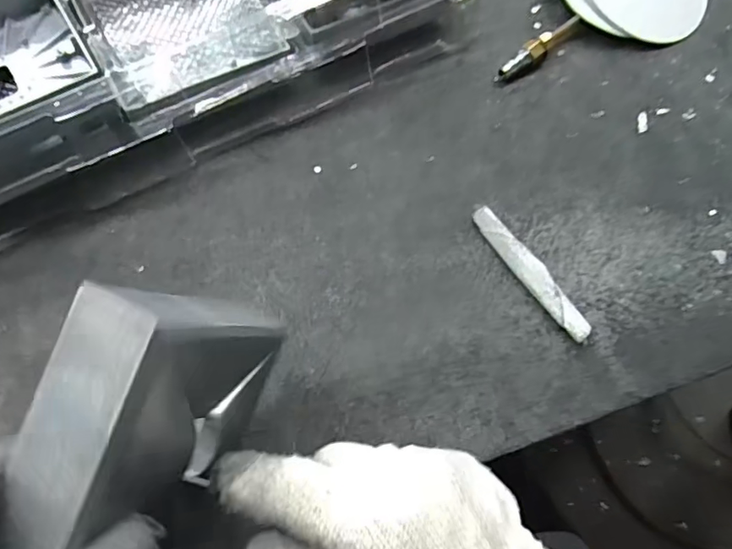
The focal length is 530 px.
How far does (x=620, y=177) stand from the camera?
42.9cm

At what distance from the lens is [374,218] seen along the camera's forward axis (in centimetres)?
41.2

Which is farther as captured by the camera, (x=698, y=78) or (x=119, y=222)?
(x=698, y=78)

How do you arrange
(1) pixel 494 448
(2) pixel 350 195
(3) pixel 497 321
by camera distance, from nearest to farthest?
(1) pixel 494 448
(3) pixel 497 321
(2) pixel 350 195

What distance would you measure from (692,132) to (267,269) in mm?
365

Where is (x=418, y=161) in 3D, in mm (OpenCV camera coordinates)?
(42, -89, 435)

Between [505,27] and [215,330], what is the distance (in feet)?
1.353

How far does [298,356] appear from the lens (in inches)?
14.38

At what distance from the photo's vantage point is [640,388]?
1.172 ft

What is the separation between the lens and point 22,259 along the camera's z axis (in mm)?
403

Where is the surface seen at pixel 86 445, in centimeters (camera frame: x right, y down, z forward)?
(-10.0, 6.2, 18.7)

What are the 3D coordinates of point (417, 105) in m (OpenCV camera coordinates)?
(0.043, -0.138, 0.454)

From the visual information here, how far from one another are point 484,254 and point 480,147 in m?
0.095

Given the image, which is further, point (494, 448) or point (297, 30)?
point (297, 30)

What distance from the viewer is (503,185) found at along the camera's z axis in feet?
1.388

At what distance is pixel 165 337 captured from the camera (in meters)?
0.191

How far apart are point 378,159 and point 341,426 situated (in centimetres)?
21.5

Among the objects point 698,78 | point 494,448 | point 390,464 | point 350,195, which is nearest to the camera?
point 390,464

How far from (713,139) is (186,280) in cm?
43.9

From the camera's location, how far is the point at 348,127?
1.474 ft

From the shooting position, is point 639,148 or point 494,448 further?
point 639,148

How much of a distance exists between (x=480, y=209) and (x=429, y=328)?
98 millimetres

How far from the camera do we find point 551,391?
355 millimetres
